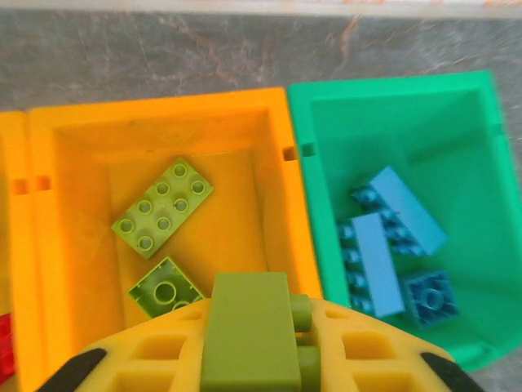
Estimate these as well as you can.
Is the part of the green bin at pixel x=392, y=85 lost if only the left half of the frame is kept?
Yes
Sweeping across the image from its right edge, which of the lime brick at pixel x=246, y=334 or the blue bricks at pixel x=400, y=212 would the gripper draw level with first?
The blue bricks
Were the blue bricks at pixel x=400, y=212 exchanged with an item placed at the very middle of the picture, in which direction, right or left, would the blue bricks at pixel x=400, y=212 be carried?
Left
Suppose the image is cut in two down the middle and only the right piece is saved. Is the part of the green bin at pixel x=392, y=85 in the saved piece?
Yes
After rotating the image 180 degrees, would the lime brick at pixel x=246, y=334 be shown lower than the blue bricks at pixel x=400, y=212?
No
